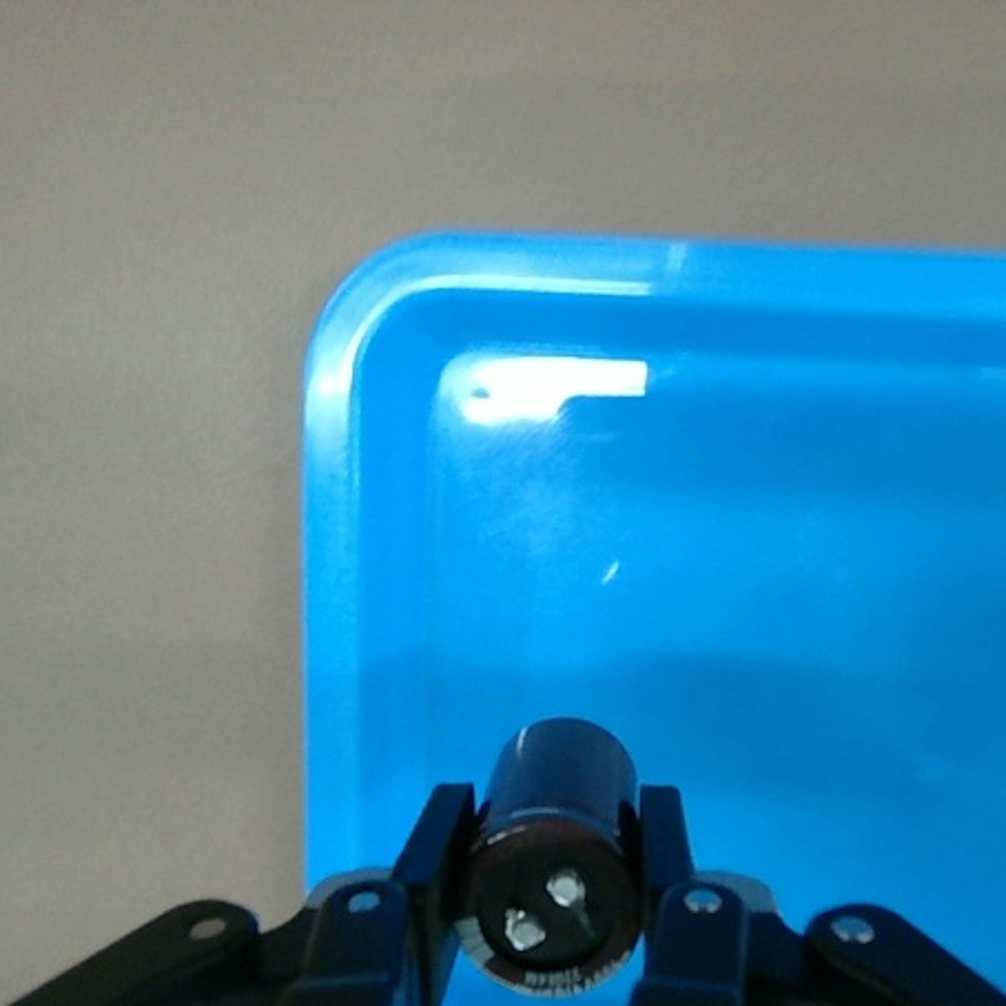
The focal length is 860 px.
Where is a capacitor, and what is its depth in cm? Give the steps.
Pixel: (548, 898)
Edge pixels: (470, 857), (634, 857)
Apparent size = 634 - 470 = 164 px
Physical size ≈ 2.5 cm
Distance from the camera = focal length * physical size / apparent size = 860 * 2.5 / 164 = 13.1 cm
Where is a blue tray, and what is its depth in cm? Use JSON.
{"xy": [914, 552], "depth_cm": 22.8}
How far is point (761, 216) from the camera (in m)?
0.219
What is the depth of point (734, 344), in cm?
21.7
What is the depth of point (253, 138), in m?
0.226
